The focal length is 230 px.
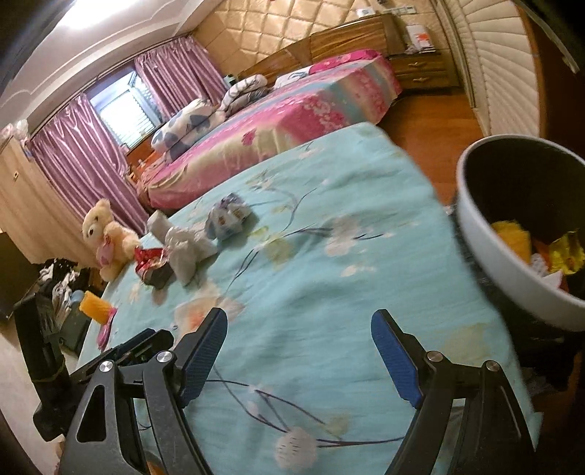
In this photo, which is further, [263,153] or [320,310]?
[263,153]

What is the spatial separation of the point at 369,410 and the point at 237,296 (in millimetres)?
148

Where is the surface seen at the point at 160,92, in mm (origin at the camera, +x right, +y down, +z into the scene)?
(-1624, -1896, 1795)

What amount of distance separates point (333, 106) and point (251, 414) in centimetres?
96.3

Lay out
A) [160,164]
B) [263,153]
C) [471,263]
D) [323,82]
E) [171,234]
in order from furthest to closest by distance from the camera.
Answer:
1. [160,164]
2. [323,82]
3. [263,153]
4. [171,234]
5. [471,263]

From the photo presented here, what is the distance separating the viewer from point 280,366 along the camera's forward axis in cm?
13.8

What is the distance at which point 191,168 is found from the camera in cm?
95.2

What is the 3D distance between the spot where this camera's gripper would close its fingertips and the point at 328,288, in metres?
0.041

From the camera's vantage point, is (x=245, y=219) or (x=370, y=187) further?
(x=245, y=219)

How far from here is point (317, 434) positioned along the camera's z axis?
0.098 metres

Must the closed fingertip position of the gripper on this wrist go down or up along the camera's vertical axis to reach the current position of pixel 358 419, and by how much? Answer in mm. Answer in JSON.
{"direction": "down", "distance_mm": 53}

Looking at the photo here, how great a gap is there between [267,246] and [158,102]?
2.905 meters

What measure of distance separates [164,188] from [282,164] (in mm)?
1273

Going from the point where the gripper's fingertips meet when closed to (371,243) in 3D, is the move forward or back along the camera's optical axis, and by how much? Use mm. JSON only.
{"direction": "forward", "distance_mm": 40}

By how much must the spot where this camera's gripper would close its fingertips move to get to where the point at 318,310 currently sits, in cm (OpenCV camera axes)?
(1.3, 0.4, 2.5)

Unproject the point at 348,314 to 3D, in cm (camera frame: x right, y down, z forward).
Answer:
(3.3, 4.0, 14.2)

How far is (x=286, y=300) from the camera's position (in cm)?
17.3

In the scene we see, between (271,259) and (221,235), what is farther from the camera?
(221,235)

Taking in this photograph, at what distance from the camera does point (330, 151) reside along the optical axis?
0.987 ft

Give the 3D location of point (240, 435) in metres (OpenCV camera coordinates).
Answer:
(-0.039, 0.124, 0.112)

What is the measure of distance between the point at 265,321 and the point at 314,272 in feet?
0.178

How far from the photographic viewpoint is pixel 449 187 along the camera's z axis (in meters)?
0.720

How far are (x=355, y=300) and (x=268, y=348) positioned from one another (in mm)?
70

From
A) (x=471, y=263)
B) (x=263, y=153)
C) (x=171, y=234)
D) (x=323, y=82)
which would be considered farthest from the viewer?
(x=323, y=82)

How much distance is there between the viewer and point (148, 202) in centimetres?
186.3

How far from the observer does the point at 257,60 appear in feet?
6.651

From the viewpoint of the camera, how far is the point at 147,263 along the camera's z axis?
0.943ft
